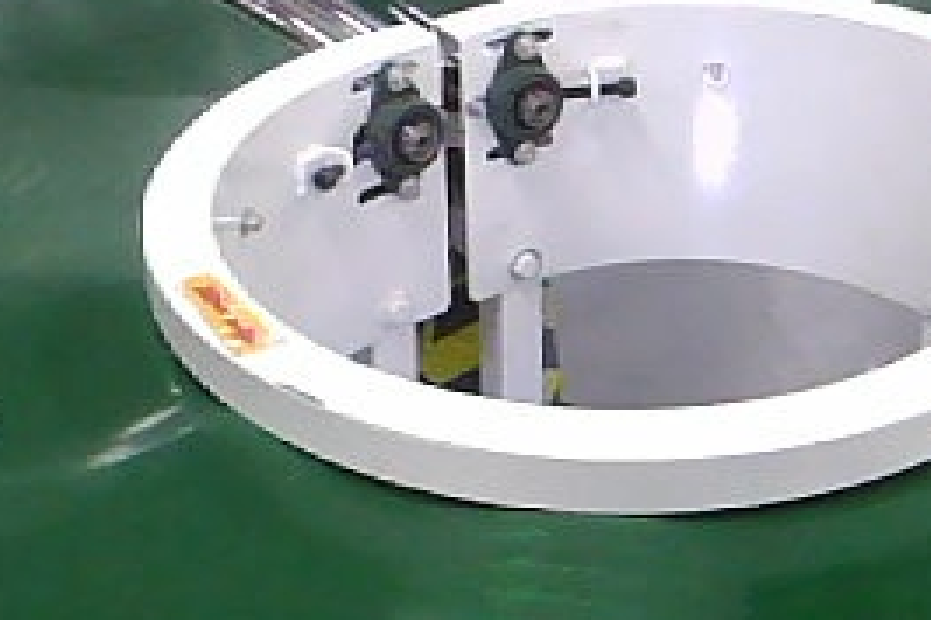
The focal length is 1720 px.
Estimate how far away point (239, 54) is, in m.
1.327
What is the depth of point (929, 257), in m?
1.311
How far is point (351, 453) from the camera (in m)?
0.841
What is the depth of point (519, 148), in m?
1.334
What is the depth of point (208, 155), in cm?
108.6
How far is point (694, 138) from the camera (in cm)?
137.1
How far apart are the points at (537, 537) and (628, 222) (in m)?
0.604
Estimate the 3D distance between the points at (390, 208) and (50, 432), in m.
0.403
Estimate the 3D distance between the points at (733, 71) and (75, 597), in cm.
71.0
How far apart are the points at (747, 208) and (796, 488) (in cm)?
58.4
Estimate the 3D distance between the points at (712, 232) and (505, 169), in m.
0.186
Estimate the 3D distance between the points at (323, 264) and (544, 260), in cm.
21.4
